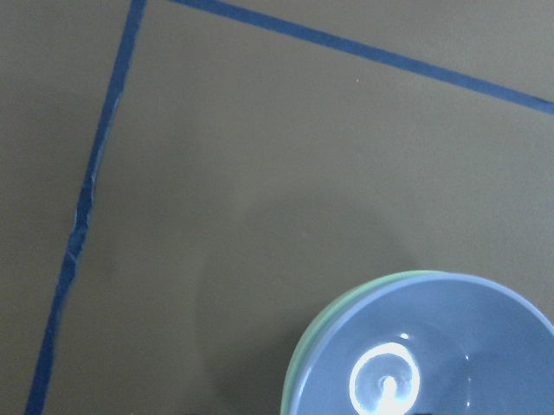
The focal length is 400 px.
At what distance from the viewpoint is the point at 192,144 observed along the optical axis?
25.7 centimetres

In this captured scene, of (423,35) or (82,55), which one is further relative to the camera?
(423,35)

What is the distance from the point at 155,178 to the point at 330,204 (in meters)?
0.113

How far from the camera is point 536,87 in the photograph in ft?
0.966

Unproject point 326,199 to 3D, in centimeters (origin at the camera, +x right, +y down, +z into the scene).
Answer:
(3.3, -0.7, 26.6)

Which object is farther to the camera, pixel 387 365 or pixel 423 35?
pixel 423 35

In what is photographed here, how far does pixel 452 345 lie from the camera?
0.244 meters

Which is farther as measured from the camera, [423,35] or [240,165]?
[423,35]

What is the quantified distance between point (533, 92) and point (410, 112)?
0.324 feet

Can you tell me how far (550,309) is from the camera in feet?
0.928

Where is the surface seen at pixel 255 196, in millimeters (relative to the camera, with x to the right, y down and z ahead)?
(-14, -8, 259)

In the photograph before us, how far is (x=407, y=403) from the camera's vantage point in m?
0.253

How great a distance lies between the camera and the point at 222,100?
0.261m

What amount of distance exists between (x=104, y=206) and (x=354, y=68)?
0.187 m

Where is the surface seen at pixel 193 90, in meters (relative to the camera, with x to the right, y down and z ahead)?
(-0.054, -0.077, 0.259)

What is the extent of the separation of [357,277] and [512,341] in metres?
0.094

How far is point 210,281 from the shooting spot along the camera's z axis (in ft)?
0.823

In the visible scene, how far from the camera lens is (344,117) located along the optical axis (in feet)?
0.892

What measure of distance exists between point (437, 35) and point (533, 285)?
190 millimetres

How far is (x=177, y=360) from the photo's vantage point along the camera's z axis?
245mm

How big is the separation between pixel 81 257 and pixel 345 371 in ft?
0.575
